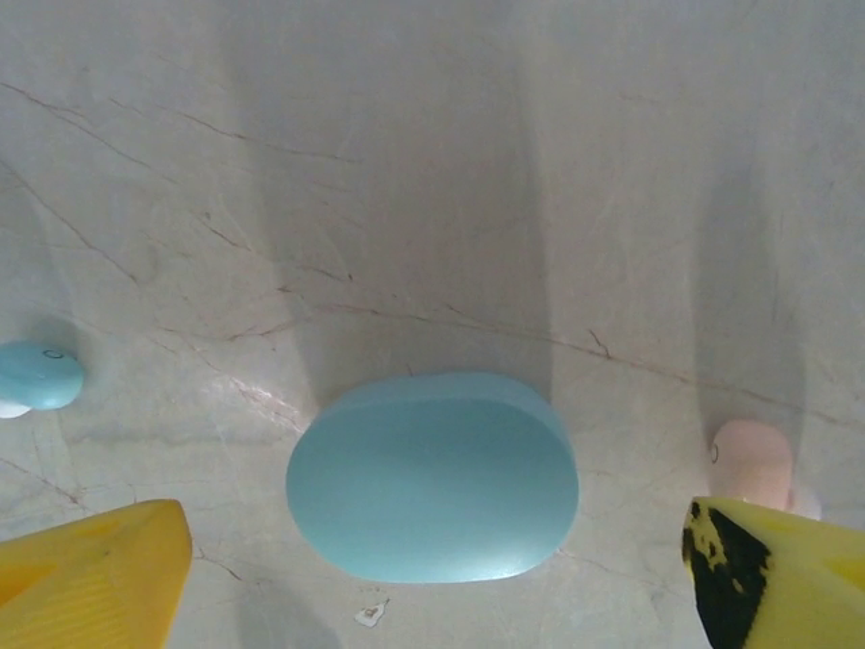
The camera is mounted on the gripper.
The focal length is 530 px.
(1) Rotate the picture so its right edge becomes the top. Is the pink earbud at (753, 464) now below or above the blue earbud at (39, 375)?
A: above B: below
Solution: A
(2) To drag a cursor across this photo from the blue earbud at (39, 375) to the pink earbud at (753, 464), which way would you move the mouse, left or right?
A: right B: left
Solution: A
